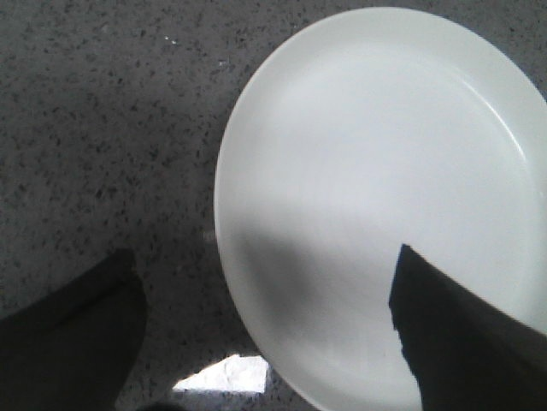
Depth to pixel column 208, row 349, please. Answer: Its depth is about 175 mm.
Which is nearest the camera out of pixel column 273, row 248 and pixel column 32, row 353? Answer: The closer one is pixel column 32, row 353.
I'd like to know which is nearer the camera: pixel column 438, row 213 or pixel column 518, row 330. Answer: Pixel column 518, row 330 sits closer.
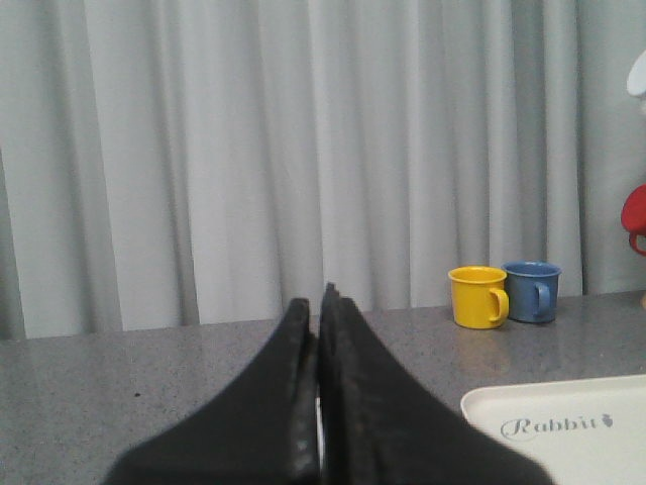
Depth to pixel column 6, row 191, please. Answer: Its depth is about 743 mm.
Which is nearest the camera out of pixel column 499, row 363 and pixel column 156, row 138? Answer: The closer one is pixel column 499, row 363.
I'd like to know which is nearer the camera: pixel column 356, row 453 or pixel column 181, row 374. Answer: Pixel column 356, row 453 sits closer.
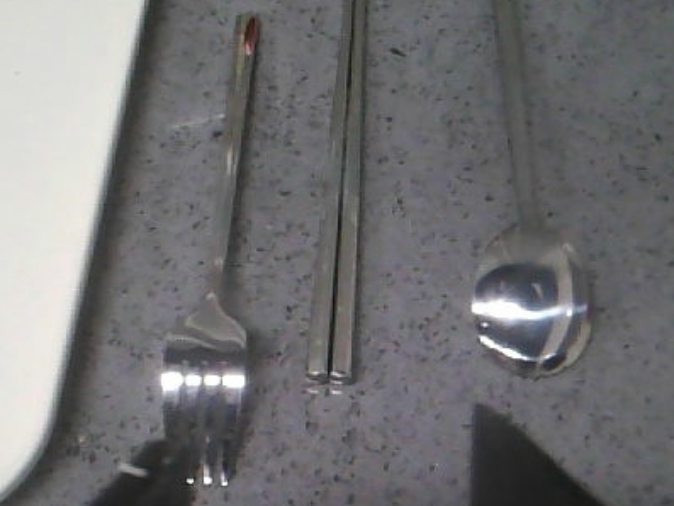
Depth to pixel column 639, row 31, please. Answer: Its depth is about 326 mm.
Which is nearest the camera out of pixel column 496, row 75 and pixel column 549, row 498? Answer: The closer one is pixel column 549, row 498.
